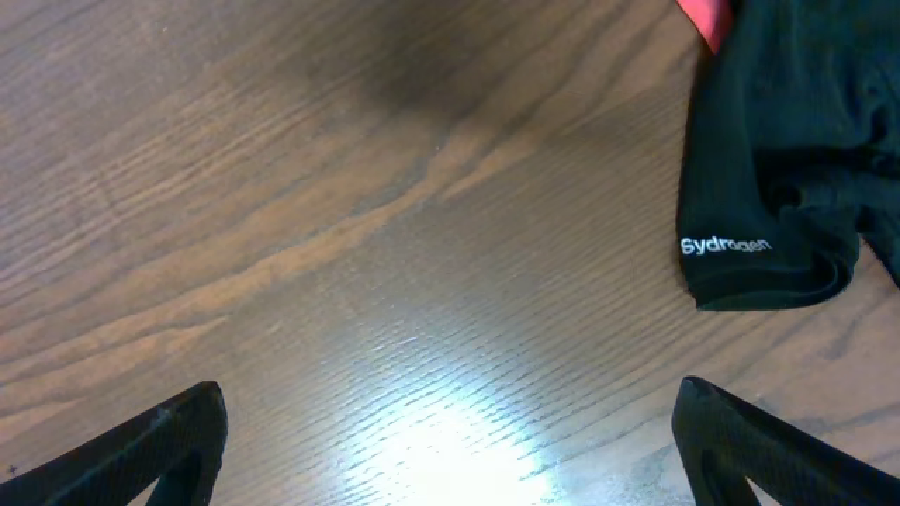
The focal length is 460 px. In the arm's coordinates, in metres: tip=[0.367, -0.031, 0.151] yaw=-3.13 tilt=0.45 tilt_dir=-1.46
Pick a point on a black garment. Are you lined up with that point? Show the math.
Black garment: pixel (792, 174)
Spot straight below the gripper: (460, 318)
Offset right in the picture ~ 0.167 m
Offset up in the picture ~ 0.077 m
Picture right, in the arm's axes = (cos(yaw), sin(yaw)) = (cos(-3.13), sin(-3.13)) = (-1.000, -0.012)
Picture up, in the arm's axes = (-sin(yaw), cos(yaw)) = (0.012, -1.000)
Move = offset right * picture right + offset up * picture up = 0.167 * (-1.000, -0.012) + 0.077 * (0.012, -1.000) = (-0.166, -0.079) m
New position = tip + move = (0.367, -0.031) + (-0.166, -0.079) = (0.201, -0.110) m
Length of the move = sqrt((-0.166)**2 + (-0.079)**2) = 0.184 m
Lined up (within 0.02 m)? 0.184 >= 0.02, so no
